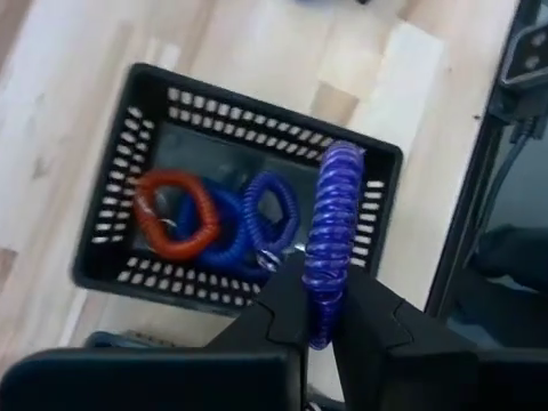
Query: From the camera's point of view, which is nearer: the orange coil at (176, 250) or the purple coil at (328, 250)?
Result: The purple coil.
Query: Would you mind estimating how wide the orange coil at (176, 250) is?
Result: 4.3 cm.
